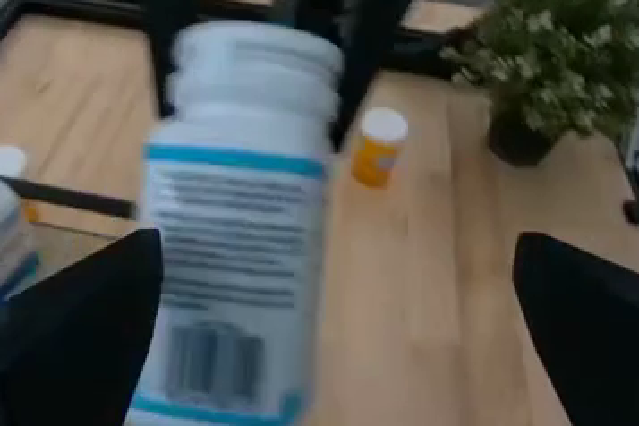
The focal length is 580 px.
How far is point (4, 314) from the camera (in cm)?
7.2
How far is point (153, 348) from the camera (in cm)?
10.8
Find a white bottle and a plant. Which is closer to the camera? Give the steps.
White bottle: pixel (240, 154), depth ~ 11.1 cm
Plant: pixel (566, 49), depth ~ 47.7 cm
Compare the depths: 11.1 < 47.7
Closer: white bottle
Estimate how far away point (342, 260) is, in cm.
51.0
